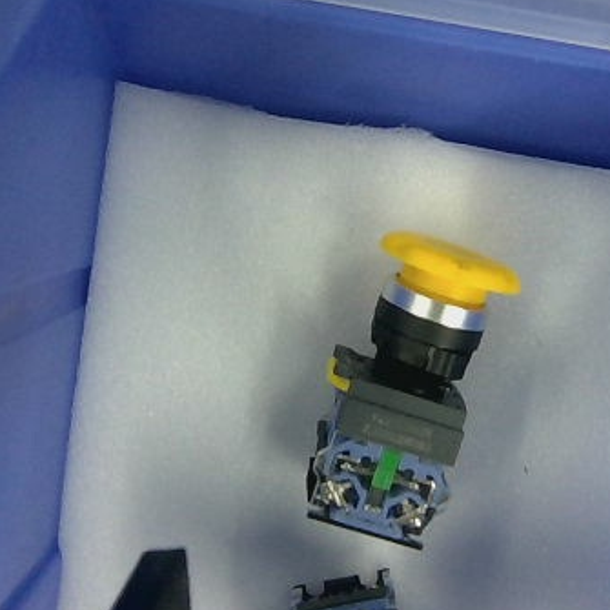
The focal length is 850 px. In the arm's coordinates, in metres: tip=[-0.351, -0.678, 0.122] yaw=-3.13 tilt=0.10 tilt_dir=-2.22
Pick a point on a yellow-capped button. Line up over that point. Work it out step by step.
Yellow-capped button: pixel (419, 377)
Spot straight below the gripper: (415, 483)
Error right in the picture ≈ 0.002 m
Error up in the picture ≈ 0.026 m
Picture right, in the arm's axes = (cos(yaw), sin(yaw)) = (cos(-3.13), sin(-3.13)) = (-1.000, -0.012)
Picture up, in the arm's axes = (-sin(yaw), cos(yaw)) = (0.012, -1.000)
Move = error right * picture right + error up * picture up = 0.002 * (-1.000, -0.012) + 0.026 * (0.012, -1.000) = (-0.002, -0.026) m
New position = tip + move = (-0.351, -0.678) + (-0.002, -0.026) = (-0.353, -0.704) m
Distance to move = sqrt((-0.002)^2 + (-0.026)^2) = 0.026 m
Lined up before moving (within 0.02 m)? 0.026 >= 0.02, so no
